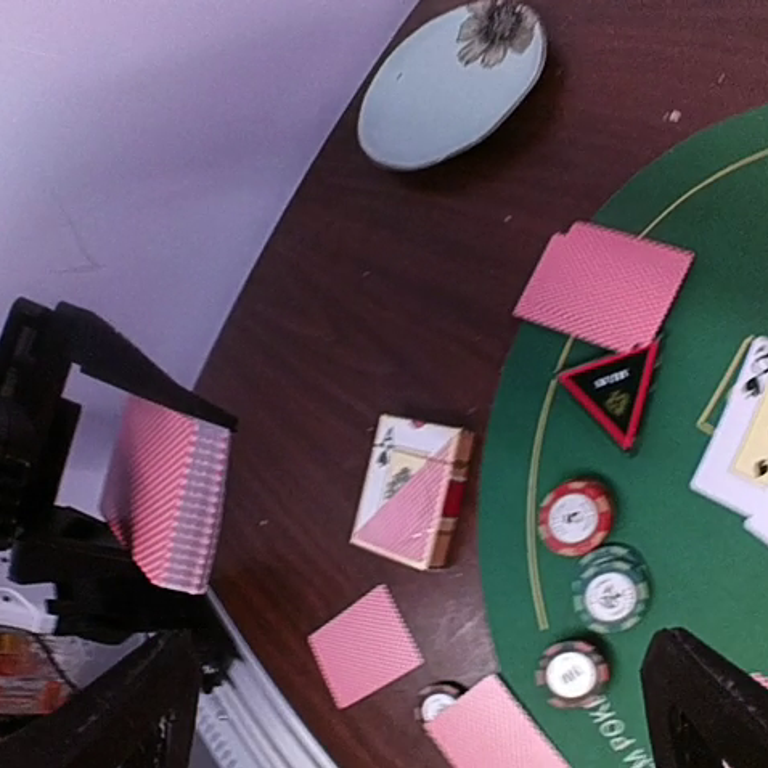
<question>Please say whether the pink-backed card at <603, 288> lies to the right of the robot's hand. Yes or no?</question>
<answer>Yes.</answer>
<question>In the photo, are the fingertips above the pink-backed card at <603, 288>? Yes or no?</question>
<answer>No.</answer>
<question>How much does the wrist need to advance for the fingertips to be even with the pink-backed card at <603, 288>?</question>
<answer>0.244 m.</answer>
